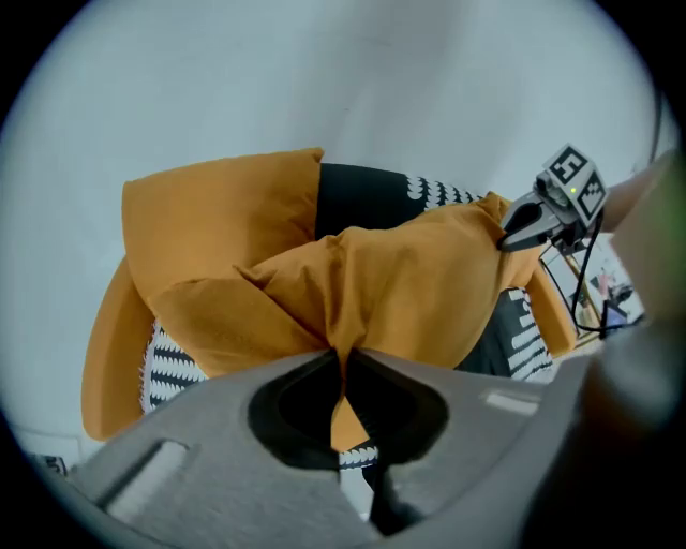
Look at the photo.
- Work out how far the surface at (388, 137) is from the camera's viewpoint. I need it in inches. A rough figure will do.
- 13 in
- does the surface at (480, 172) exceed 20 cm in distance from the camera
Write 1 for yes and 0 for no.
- 1
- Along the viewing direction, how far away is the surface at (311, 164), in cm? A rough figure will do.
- 28 cm
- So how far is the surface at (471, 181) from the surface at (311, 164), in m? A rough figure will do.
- 0.51 m
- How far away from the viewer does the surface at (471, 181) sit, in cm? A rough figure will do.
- 41 cm
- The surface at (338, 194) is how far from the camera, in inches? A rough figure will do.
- 15 in
